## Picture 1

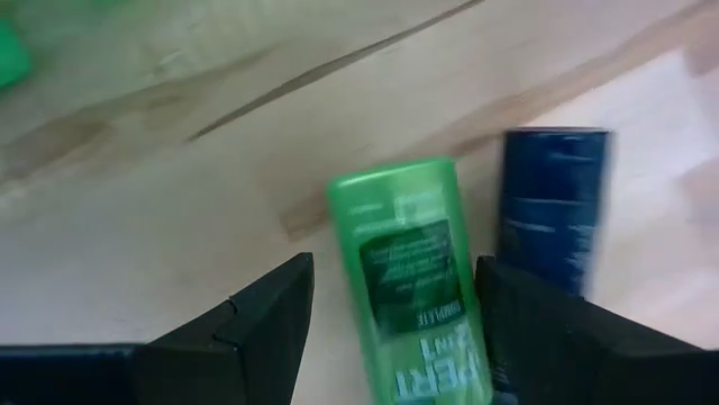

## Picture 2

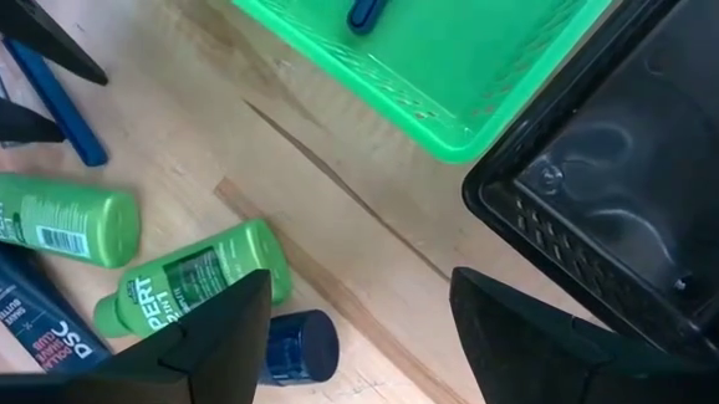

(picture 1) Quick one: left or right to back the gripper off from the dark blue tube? Left.
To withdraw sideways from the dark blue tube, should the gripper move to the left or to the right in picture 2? Right.
